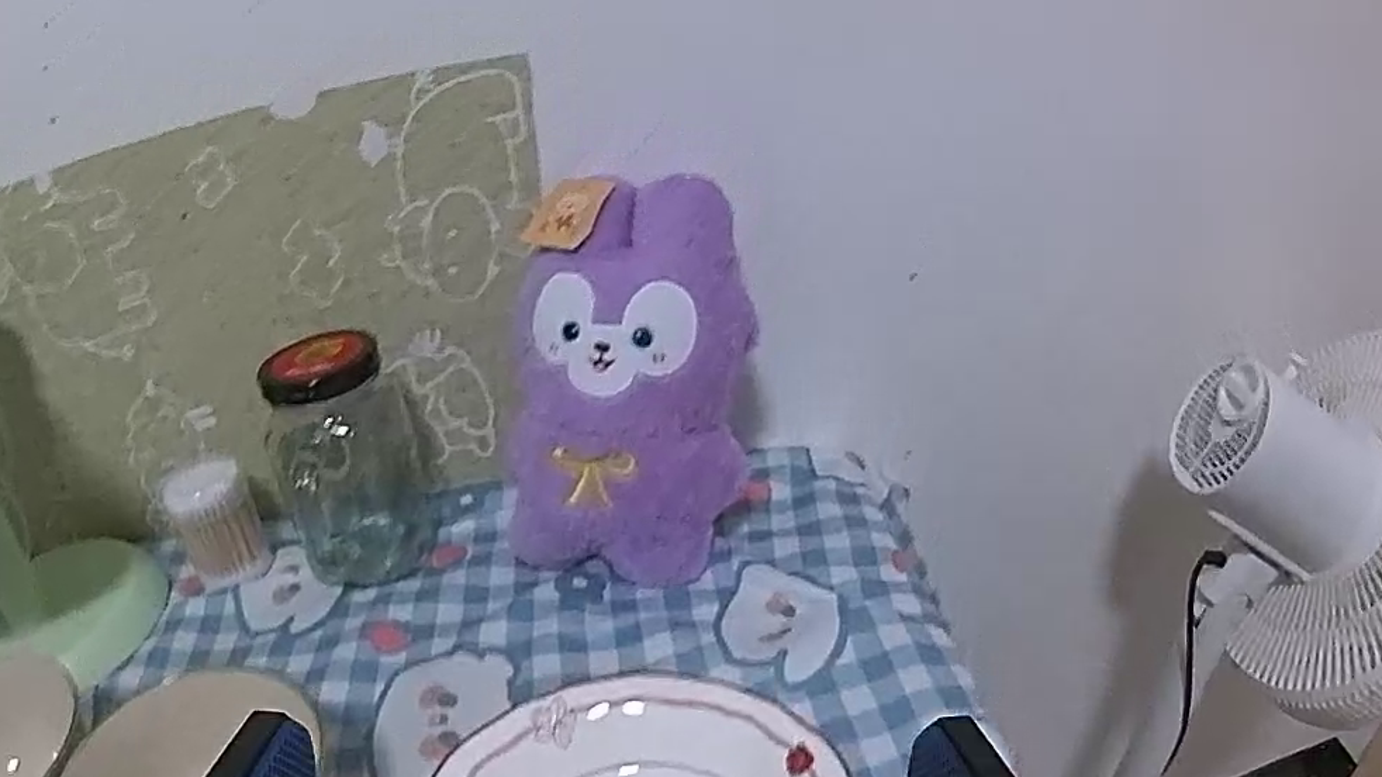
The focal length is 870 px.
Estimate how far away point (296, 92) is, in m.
0.442
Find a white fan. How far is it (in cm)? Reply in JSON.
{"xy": [1323, 604], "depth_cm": 43.4}
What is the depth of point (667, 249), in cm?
44.6
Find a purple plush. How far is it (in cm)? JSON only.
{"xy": [635, 331], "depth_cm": 44.2}
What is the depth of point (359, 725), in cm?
41.1
